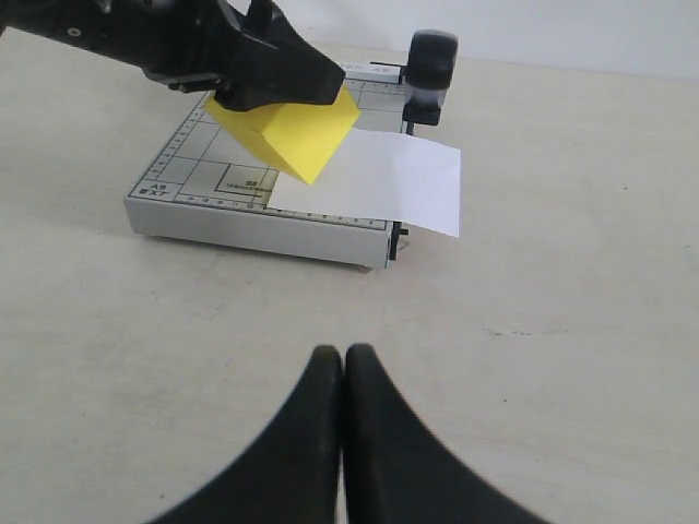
Prompt: What distance separates the surface at (x=509, y=114) from the camera, in cm? Use a full sentence.
Response: The surface at (x=509, y=114) has a depth from the camera of 53.0 centimetres.

Prompt: The surface at (x=615, y=118) or the surface at (x=73, y=318), farther from camera? Use a full sentence.
Response: Of the surface at (x=615, y=118) and the surface at (x=73, y=318), the one farther from the camera is the surface at (x=615, y=118).

Prompt: What depth would a depth sensor at the camera report for the surface at (x=694, y=213), in cm? Use a full sentence.
Response: The surface at (x=694, y=213) lies at roughly 42.3 centimetres from the camera.

Prompt: Tell me the distance from the camera to the surface at (x=464, y=24). (in cm) Use a full sentence.
Response: The surface at (x=464, y=24) has a depth from the camera of 60.1 centimetres.

Prompt: What's the z-distance of the surface at (x=101, y=156) from the camera, in cm? Use a full sentence.
Response: Seen from the camera, the surface at (x=101, y=156) lies at a depth of 45.6 centimetres.

Prompt: How far does the surface at (x=306, y=378) lie from the point of view of this shot, in cm? Tell me briefly.
Response: The scene depth at the surface at (x=306, y=378) is 9.9 centimetres.

